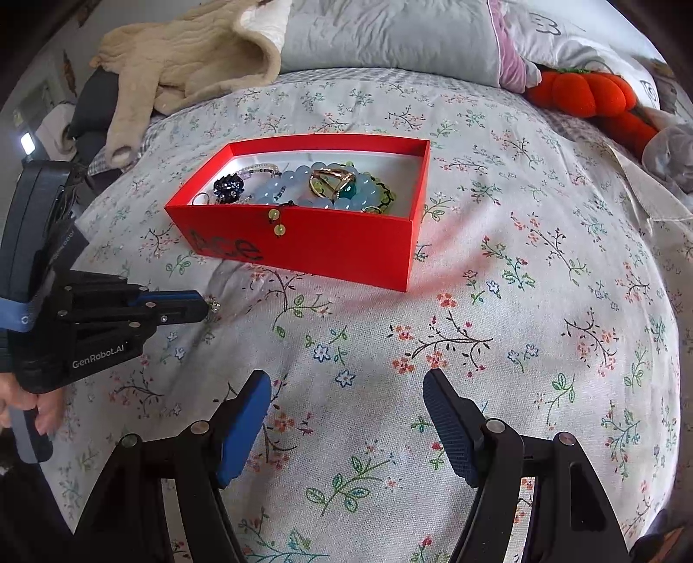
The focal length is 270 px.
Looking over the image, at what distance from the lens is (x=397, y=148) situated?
0.532ft

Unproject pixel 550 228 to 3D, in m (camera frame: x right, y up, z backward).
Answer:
(0.178, 0.067, -0.177)

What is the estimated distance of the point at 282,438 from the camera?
0.119m

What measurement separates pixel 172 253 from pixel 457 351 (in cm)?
24.1

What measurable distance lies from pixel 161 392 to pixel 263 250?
0.120 m

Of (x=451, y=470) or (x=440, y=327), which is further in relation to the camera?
(x=440, y=327)

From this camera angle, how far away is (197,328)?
166 mm

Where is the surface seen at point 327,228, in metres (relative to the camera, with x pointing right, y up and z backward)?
(-0.010, 0.038, -0.130)

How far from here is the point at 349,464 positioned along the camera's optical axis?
110 millimetres

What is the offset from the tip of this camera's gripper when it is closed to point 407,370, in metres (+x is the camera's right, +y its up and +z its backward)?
(0.030, 0.002, -0.006)

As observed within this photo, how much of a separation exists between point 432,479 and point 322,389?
0.239 feet

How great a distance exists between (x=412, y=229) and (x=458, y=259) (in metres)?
0.073

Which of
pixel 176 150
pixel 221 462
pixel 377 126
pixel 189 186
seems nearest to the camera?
pixel 221 462

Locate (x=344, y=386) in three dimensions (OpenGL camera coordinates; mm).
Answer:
(-2, -42, -133)

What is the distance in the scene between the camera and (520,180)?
212 millimetres

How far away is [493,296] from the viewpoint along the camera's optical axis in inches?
5.76

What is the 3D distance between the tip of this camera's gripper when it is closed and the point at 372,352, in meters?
0.019

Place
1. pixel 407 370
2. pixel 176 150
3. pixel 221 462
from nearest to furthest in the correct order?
1. pixel 221 462
2. pixel 407 370
3. pixel 176 150

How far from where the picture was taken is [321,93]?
0.333 m

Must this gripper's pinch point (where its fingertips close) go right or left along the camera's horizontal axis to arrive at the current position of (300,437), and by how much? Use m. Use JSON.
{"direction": "left", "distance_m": 0.024}

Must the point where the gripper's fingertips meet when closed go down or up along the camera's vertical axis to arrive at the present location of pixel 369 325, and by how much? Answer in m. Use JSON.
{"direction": "up", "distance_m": 0.025}

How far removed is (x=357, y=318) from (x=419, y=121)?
1.046 feet

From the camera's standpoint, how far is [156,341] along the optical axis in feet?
0.534

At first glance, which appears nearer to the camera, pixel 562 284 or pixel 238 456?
pixel 238 456

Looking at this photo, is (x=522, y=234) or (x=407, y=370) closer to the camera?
(x=407, y=370)

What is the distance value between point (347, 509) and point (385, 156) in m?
0.212

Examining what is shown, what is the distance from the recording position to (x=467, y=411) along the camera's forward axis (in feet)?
0.265
